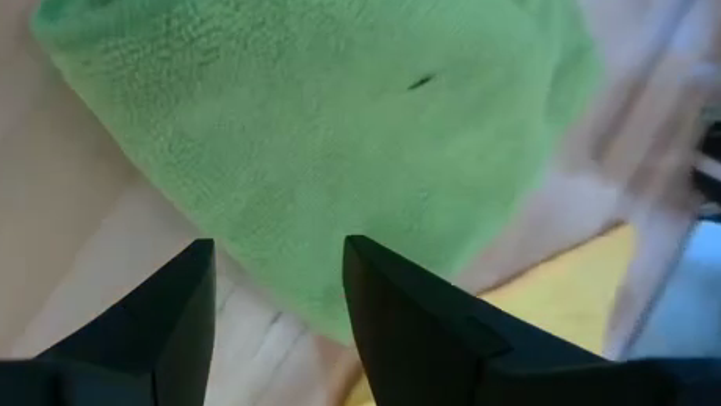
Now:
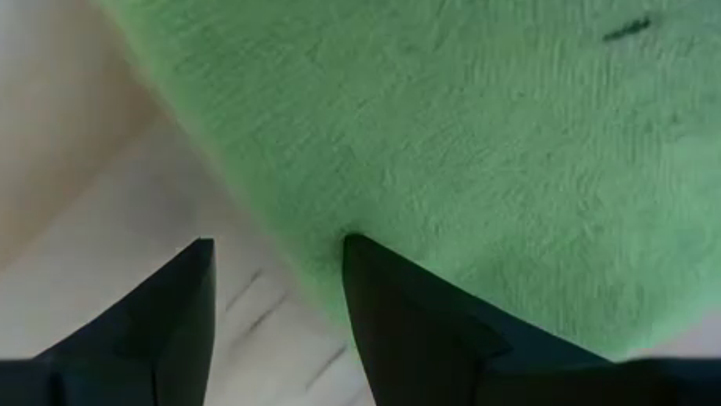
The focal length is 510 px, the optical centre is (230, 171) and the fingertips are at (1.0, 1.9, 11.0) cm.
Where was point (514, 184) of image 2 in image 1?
[374, 179]
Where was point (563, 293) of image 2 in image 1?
[413, 238]
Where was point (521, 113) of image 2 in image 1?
[371, 137]
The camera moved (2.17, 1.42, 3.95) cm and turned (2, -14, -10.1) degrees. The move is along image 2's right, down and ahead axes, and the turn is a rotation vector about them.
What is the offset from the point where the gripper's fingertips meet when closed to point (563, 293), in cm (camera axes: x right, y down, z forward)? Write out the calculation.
In image 1: (413, 238)
Lens distortion: small, but the point shifts too little to triangulate reliably
Estimated depth ≈ 12.4 cm
Right of the camera = (x - centre x) · depth / focal length = (563 - 230) · 12.4 / 510 = 8.1 cm
Down from the camera = (y - centre y) · depth / focal length = (293 - 171) · 12.4 / 510 = 3.0 cm
Offset = (right, down, depth) - fingertips = (8.1, 3.0, 12.4) - (1.0, 1.9, 11.0) = (7.1, 1.1, 1.4) cm
Between the fingers? no
